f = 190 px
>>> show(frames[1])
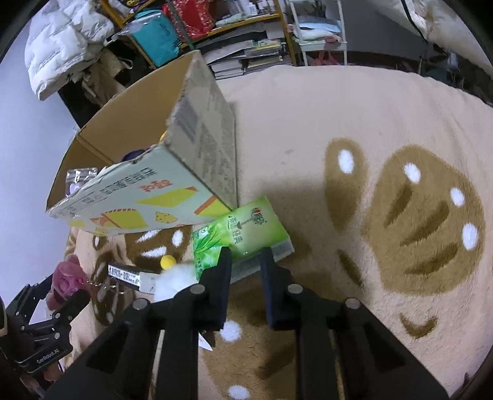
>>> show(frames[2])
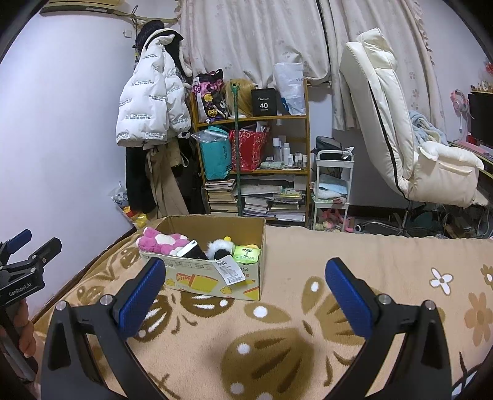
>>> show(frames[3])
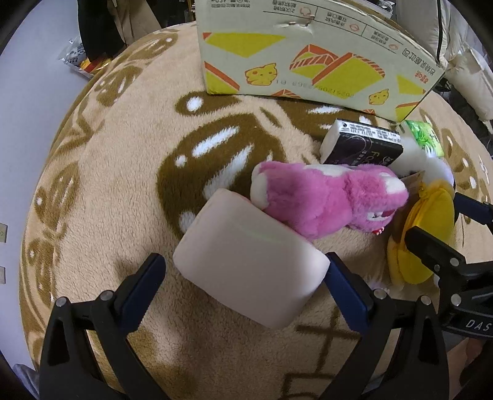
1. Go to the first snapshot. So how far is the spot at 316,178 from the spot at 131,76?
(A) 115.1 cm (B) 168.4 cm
A
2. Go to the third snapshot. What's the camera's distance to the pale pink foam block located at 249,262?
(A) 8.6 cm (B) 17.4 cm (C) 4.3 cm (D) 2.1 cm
A
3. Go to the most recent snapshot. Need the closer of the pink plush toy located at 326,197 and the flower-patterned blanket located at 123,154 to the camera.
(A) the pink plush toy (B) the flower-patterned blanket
A
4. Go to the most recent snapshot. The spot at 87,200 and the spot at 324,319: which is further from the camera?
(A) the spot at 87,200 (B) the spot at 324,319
A
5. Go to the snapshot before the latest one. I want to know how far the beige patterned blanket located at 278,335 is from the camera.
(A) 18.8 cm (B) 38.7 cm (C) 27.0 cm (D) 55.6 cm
C
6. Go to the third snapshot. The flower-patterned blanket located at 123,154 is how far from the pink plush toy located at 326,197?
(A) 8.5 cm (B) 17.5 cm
B
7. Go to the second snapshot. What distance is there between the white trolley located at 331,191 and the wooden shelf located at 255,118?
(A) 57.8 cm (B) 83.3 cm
A
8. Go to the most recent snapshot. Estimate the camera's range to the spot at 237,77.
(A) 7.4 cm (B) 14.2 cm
B
